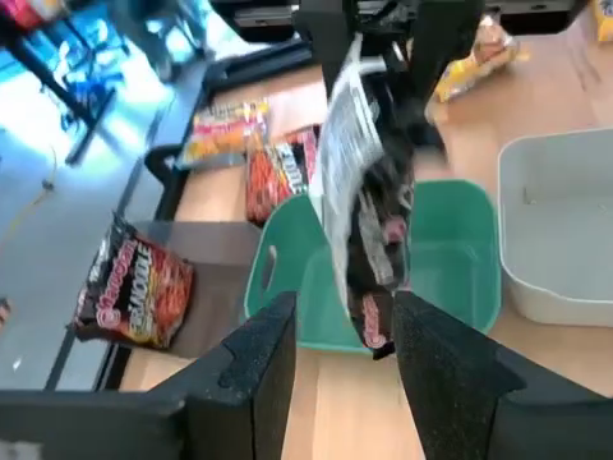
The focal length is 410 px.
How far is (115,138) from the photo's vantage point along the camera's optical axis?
2.71 m

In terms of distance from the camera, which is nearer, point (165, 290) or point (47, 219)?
point (165, 290)

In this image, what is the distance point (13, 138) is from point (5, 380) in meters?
2.37

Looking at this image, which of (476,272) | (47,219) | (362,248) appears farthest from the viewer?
(47,219)

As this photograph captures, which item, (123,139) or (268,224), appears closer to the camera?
(268,224)

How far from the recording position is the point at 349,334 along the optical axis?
395 mm

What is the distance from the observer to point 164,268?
1.534 ft

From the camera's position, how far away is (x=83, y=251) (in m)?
2.13

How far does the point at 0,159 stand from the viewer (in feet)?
10.63

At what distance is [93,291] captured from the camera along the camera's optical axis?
15.89 inches

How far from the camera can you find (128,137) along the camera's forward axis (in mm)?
2659

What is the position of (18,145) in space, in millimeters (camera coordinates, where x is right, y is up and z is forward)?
(-2279, 672, 3240)

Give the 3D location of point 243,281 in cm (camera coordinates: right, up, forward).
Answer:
(-7.3, -6.0, 48.1)

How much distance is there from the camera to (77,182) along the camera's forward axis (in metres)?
2.58

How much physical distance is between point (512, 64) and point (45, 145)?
3400 mm

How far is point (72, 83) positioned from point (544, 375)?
3.76 metres

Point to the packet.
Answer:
[356,192]

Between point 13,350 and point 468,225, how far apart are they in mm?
2204
